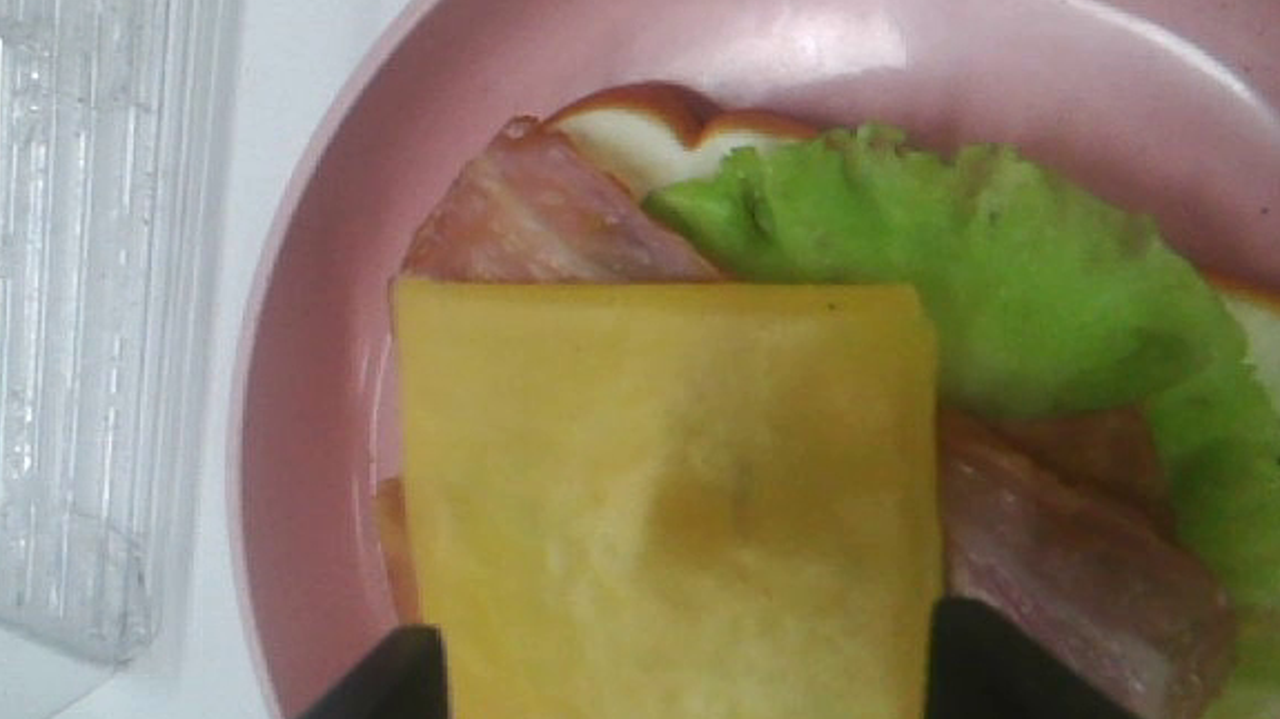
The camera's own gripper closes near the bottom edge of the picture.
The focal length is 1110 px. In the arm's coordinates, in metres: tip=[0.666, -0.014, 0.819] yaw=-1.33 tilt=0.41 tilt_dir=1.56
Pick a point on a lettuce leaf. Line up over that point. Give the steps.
Lettuce leaf: pixel (1054, 290)
Going straight down, the gripper lands at: (767, 561)
Error right in the image: about 0.033 m
Error up in the image: about 0.039 m
Image right, in the arm's axes = (cos(yaw), sin(yaw)) = (cos(-1.33), sin(-1.33)) = (0.238, -0.971)
Image up, in the arm's axes = (-sin(yaw), cos(yaw)) = (0.971, 0.238)
Move = error right * image right + error up * image up = 0.033 * (0.238, -0.971) + 0.039 * (0.971, 0.238) = (0.046, -0.023) m
New position = tip + move = (0.666, -0.014) + (0.046, -0.023) = (0.712, -0.037) m
Distance to move = sqrt(0.046^2 + (-0.023)^2) = 0.051 m
Lined up already (within 0.02 m)? 0.051 >= 0.02, so no
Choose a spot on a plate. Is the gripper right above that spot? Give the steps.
Plate: pixel (1178, 56)
Going straight down, the gripper lands at: (767, 561)
Error right in the image: about 0.046 m
Error up in the image: about 0.068 m
Image right, in the arm's axes = (cos(yaw), sin(yaw)) = (cos(-1.33), sin(-1.33)) = (0.238, -0.971)
Image up, in the arm's axes = (-sin(yaw), cos(yaw)) = (0.971, 0.238)
Move = error right * image right + error up * image up = 0.046 * (0.238, -0.971) + 0.068 * (0.971, 0.238) = (0.077, -0.028) m
New position = tip + move = (0.666, -0.014) + (0.077, -0.028) = (0.743, -0.042) m
Distance to move = sqrt(0.077^2 + (-0.028)^2) = 0.082 m
Lined up (within 0.02 m)? 0.082 >= 0.02, so no
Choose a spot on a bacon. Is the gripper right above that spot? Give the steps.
Bacon: pixel (528, 212)
Going straight down, the gripper lands at: (767, 561)
Error right in the image: about -0.041 m
Error up in the image: about 0.045 m
Image right, in the arm's axes = (cos(yaw), sin(yaw)) = (cos(-1.33), sin(-1.33)) = (0.238, -0.971)
Image up, in the arm's axes = (-sin(yaw), cos(yaw)) = (0.971, 0.238)
Move = error right * image right + error up * image up = -0.041 * (0.238, -0.971) + 0.045 * (0.971, 0.238) = (0.034, 0.051) m
New position = tip + move = (0.666, -0.014) + (0.034, 0.051) = (0.700, 0.037) m
Distance to move = sqrt(0.034^2 + 0.051^2) = 0.061 m
Lined up (within 0.02 m)? 0.061 >= 0.02, so no
